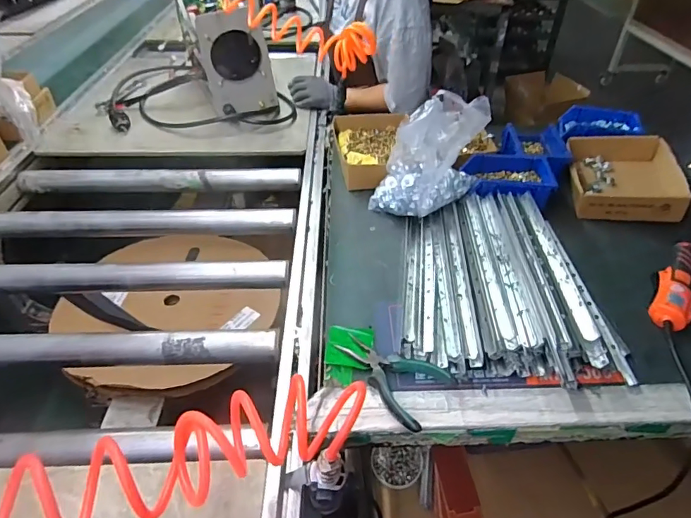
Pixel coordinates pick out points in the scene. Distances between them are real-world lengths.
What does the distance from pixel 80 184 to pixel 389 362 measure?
31.95 inches

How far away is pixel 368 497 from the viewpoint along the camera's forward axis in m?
0.825

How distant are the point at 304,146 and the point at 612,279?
687mm

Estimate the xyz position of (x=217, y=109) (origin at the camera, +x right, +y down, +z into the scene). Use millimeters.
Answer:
(-303, -357, 1104)

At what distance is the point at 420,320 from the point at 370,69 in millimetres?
776

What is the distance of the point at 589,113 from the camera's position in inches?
39.39

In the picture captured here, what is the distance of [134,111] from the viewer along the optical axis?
3.826ft

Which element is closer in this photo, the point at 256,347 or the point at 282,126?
the point at 256,347

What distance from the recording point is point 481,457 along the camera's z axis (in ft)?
2.833

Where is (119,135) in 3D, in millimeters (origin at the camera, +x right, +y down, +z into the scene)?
(-519, -286, 1080)

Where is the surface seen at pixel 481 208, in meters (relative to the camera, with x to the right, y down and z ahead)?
(0.230, -0.085, 0.756)

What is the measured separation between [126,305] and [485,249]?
2.381ft

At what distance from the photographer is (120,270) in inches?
30.67

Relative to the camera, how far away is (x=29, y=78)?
107.7 centimetres

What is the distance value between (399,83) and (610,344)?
75.3cm

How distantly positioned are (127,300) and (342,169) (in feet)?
1.707

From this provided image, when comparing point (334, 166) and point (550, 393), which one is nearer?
point (550, 393)

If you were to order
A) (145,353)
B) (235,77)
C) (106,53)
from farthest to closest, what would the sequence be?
(106,53)
(235,77)
(145,353)

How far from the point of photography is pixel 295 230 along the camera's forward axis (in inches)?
33.15

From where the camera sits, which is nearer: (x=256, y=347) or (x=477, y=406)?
(x=477, y=406)

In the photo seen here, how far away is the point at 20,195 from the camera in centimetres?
97.6

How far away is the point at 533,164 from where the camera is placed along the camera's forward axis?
84.1cm

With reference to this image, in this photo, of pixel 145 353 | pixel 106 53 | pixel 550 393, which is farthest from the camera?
pixel 106 53
